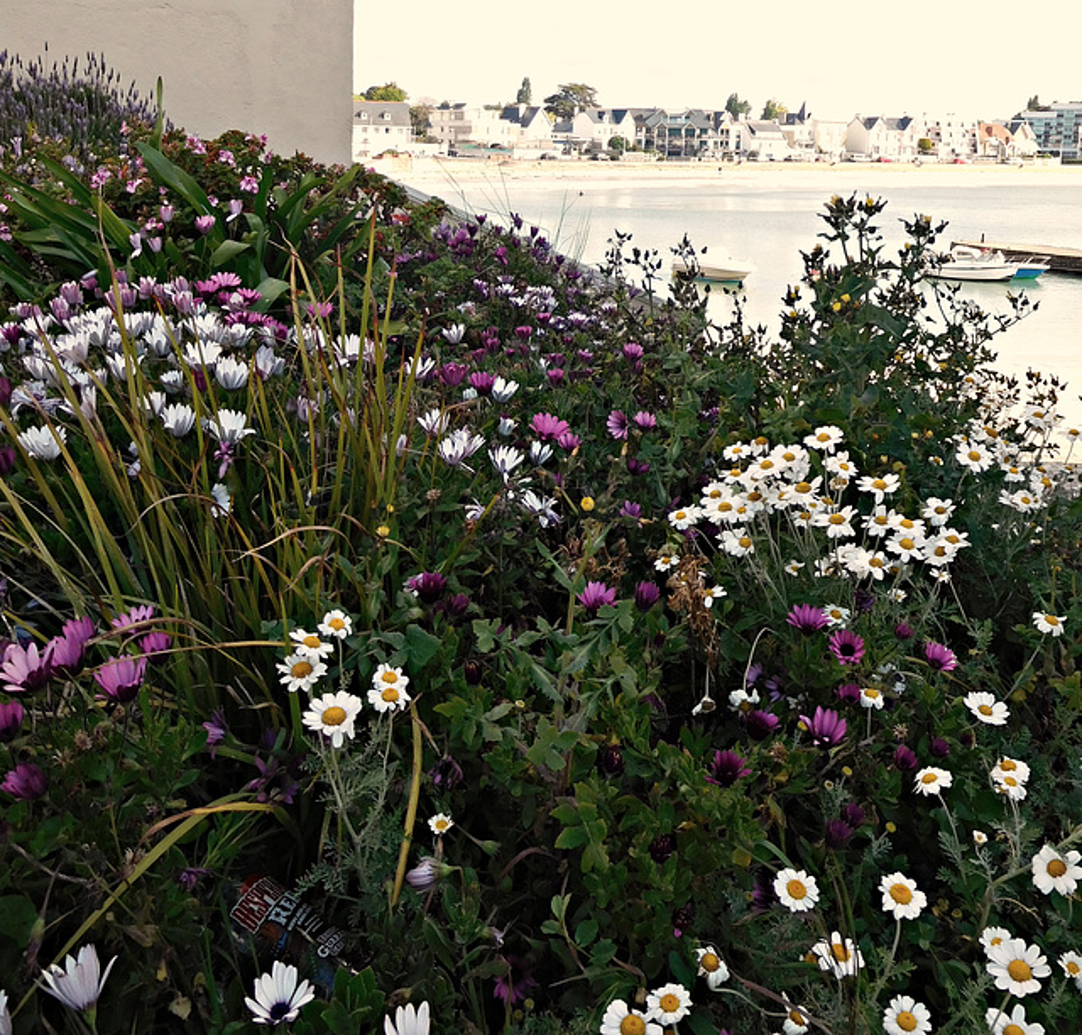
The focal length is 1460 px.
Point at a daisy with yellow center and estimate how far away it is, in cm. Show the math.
Position in the image: (1016, 966)
Endpoints: (988, 951), (1040, 983)
Size in pixels = √((1040 - 988)² + (983 - 951)²) = 61 px
Real size ≈ 4.9 cm
Distance = focal length · real size / size in pixels = 1460 · 4.9 / 61 = 117.3 cm
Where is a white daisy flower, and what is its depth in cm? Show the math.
Position in the image: (78, 980)
Endpoints: (51, 995), (115, 958)
Size in pixels = √((115 - 51)² + (995 - 958)²) = 74 px
Real size ≈ 5.7 cm
Distance = focal length · real size / size in pixels = 1460 · 5.7 / 74 = 112.5 cm
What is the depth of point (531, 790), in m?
1.177
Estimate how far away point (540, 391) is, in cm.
138.5
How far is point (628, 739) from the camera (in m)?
1.195
